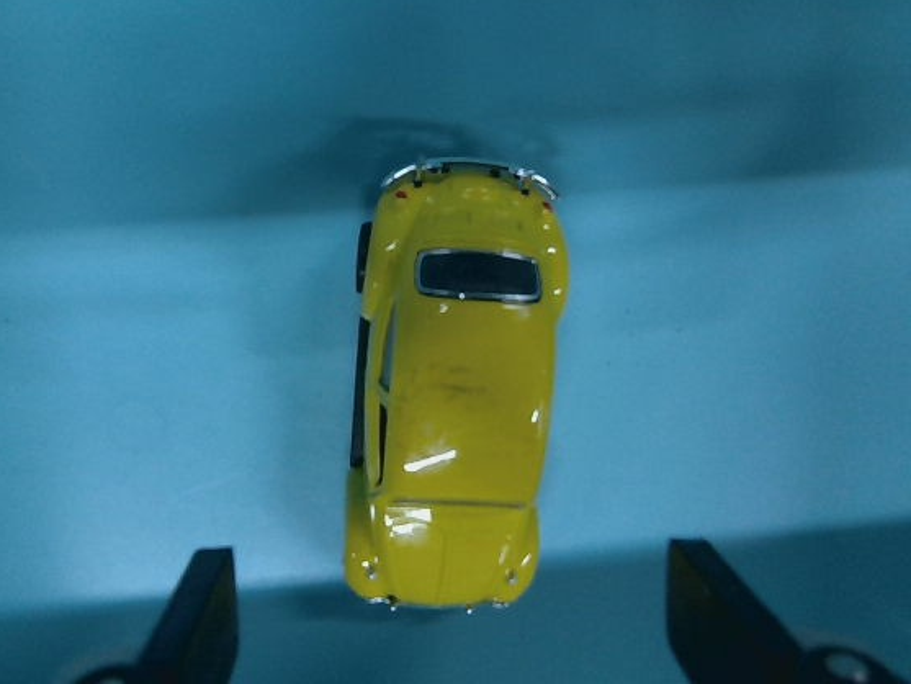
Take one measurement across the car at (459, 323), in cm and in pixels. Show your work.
Actual span ≈ 9.4 cm
Edges: (448, 607), (466, 159)
Apparent span = √((466 - 448)² + (607 - 159)²) = 448 px
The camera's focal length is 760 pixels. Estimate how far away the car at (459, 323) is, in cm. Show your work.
Distance = focal length × actual span / apparent span = 760 × 9.4 / 448 = 15.9 cm
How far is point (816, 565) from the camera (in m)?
0.207
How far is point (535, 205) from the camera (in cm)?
15.5
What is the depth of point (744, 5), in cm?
18.0
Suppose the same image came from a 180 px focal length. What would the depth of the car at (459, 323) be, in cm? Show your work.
Distance = focal length × actual span / apparent span = 180 × 9.4 / 448 = 3.8 cm
